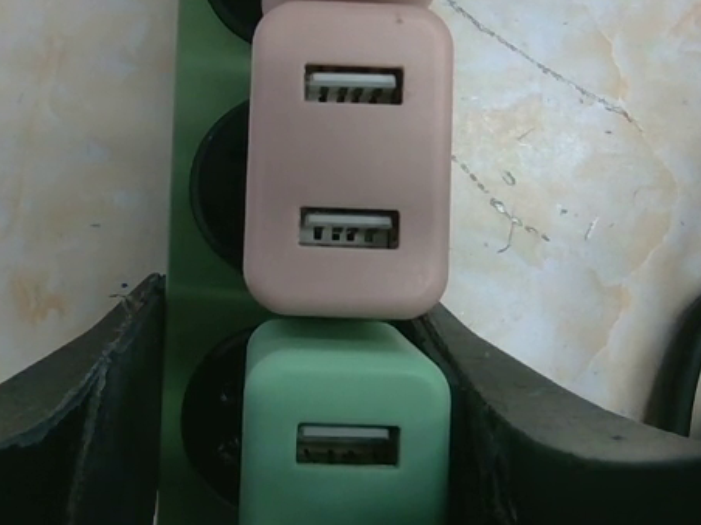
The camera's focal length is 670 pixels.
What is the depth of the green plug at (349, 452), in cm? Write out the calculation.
Physical size ≈ 2.5 cm
Opposite edges: (242, 448), (448, 457)
Size in pixels = √((448 - 242)² + (457 - 448)²) = 206 px
Distance from the camera = focal length × physical size / size in pixels = 670 × 2.5 / 206 = 8.1 cm
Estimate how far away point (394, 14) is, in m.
0.084
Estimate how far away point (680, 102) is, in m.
0.176
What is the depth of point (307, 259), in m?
0.082
